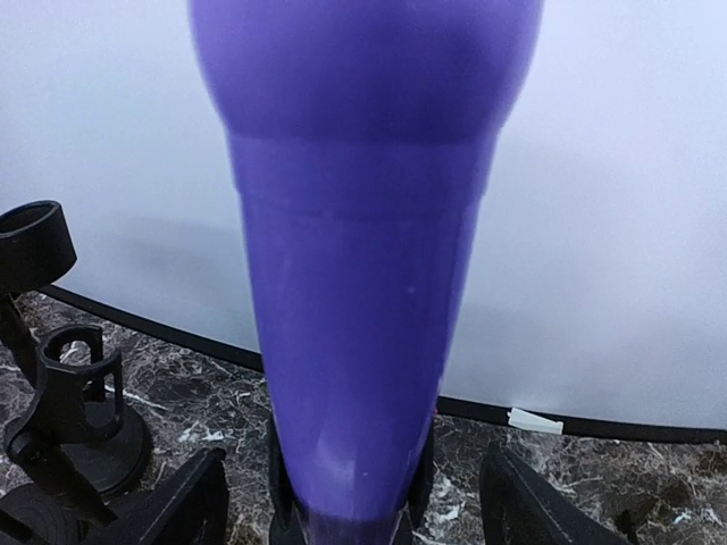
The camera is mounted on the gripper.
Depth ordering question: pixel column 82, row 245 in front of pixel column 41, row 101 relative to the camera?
no

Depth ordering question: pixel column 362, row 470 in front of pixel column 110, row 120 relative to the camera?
yes

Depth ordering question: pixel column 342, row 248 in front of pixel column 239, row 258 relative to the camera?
yes

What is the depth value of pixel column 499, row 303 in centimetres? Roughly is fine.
30 centimeters

